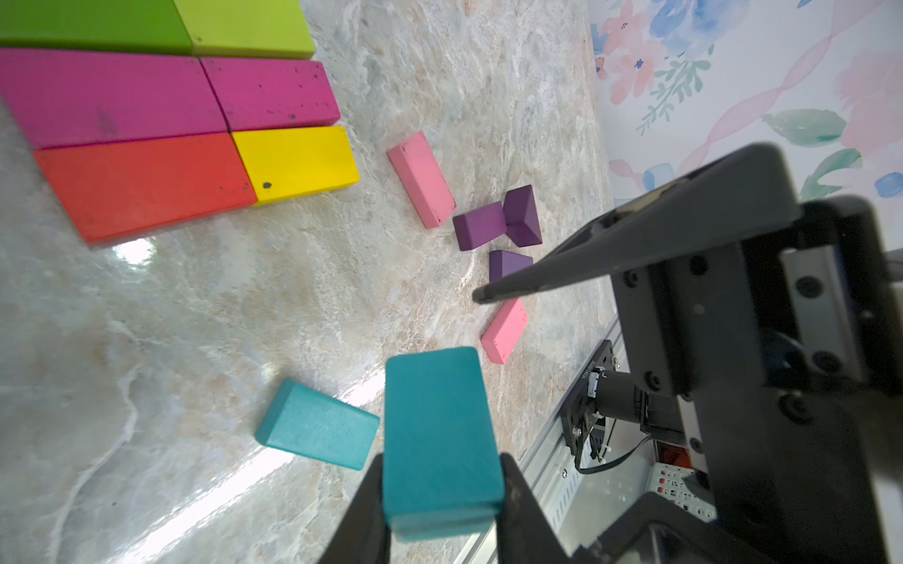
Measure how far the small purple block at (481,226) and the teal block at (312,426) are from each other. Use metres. around 0.191 m
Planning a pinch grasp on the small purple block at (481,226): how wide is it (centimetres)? around 2.9 cm
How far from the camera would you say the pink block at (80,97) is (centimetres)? around 11.0 cm
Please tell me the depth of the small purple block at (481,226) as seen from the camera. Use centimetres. around 27.6 cm
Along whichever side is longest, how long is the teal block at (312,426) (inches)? around 2.4 in
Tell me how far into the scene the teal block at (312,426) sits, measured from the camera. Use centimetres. around 16.3 cm
